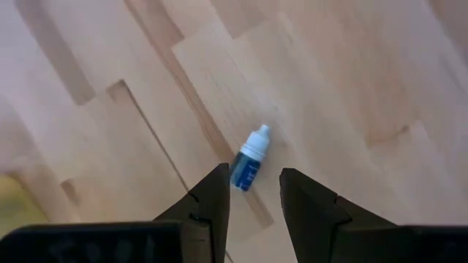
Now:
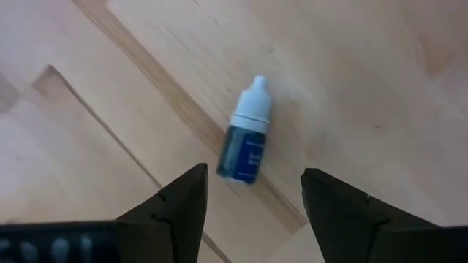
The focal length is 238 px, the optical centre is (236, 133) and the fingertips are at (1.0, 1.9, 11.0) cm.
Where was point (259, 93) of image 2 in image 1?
[263, 136]
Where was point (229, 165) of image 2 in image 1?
[235, 178]
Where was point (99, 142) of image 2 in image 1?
[145, 140]
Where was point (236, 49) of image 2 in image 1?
[254, 101]
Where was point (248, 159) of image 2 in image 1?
[247, 176]
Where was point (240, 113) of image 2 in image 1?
[248, 146]
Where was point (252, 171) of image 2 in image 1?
[248, 183]
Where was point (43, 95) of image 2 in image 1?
[112, 99]
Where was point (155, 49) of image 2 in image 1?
[199, 86]
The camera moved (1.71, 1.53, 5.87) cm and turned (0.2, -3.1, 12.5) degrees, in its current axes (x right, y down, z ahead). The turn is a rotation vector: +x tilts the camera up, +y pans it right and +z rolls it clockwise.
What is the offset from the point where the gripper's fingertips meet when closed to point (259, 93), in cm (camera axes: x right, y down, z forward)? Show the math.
In image 1: (263, 136)
Lens distortion: small
Corrected for the turn = (263, 136) rotated by (-0.2, 3.1, -12.5) degrees = (276, 129)
Shift in y = 129 - 93 = 36 px
Pixels from centre = 129 - 133 = -4 px
Depth = (focal length × move down - pixels from centre × move ahead) / shift = (238 × 1.53 - (-4) × 5.87) / 36 = (364.14 - (-23.48)) / 36 = 387.62 / 36 = 10.8 cm
Right of the camera = (x - centre x) × depth / focal length = (259 - 236) × 10.8 / 238 = 1.0 cm
Down from the camera = (y - centre y) × depth / focal length = (93 - 133) × 10.8 / 238 = -1.8 cm
Offset = (right, down, depth) - fingertips = (1.0, -1.8, 10.8) - (1.0, 1.9, 11.0) = (0.0, -3.7, -0.2) cm
Between the fingers? no
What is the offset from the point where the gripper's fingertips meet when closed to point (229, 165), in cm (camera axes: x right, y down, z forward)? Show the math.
In image 1: (235, 178)
Lens distortion: small
Corrected for the turn = (235, 178) rotated by (-0.2, 3.1, -12.5) degrees = (258, 177)
Shift in x = 258 - 229 = 29 px
Pixels from centre = 258 - 236 = 22 px
Depth = (focal length × move right - pixels from centre × move ahead) / shift = (238 × 1.71 - 22 × 5.87) / 29 = (406.98 - 129.14) / 29 = 277.84 / 29 = 9.6 cm
Right of the camera = (x - centre x) × depth / focal length = (229 - 236) × 9.6 / 238 = -0.3 cm
Down from the camera = (y - centre y) × depth / focal length = (165 - 133) × 9.6 / 238 = 1.3 cm
Offset = (right, down, depth) - fingertips = (-0.3, 1.3, 9.6) - (1.0, 1.9, 11.0) = (-1.3, -0.6, -1.4) cm
Between the fingers? maybe
